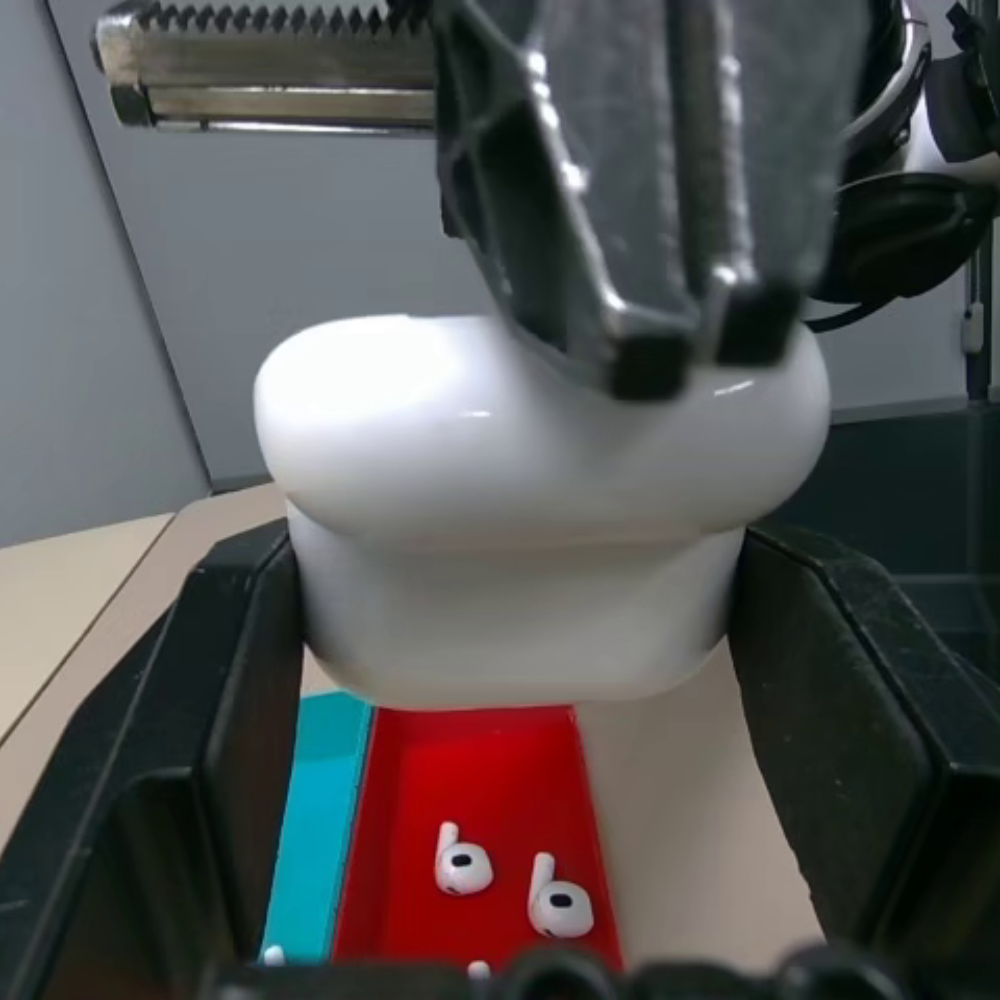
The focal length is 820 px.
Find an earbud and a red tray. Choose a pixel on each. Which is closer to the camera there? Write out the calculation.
Earbud: at (561, 905), depth ≈ 23.1 cm
Red tray: at (436, 780), depth ≈ 29.3 cm
Comparison: 23.1 < 29.3
Answer: earbud
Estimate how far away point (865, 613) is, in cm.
7.0
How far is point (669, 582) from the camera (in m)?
0.084
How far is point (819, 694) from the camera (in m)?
0.071
